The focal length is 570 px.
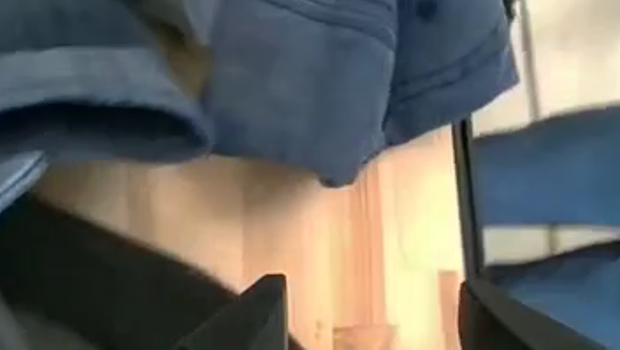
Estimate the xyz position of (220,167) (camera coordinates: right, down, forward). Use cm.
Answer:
(-3.5, -0.3, 22.6)

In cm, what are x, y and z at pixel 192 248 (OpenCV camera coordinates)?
(-4.3, 2.7, 21.0)

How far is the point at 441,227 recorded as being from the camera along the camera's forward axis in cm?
31.1

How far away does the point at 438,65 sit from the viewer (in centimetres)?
27.2

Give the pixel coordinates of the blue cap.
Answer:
(290,4)

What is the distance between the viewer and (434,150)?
1.055 feet

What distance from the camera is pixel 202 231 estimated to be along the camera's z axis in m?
0.214

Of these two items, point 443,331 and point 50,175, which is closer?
point 50,175

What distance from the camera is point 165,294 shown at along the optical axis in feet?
0.637

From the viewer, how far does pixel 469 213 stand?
1.093 feet

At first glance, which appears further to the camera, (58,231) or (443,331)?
(443,331)

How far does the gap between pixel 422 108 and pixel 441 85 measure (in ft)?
0.047

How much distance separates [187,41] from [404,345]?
0.171 m

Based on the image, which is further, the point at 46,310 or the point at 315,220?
the point at 315,220

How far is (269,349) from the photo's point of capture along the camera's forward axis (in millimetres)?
80

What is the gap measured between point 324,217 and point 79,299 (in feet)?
0.367

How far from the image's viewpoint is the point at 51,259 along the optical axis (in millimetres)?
176
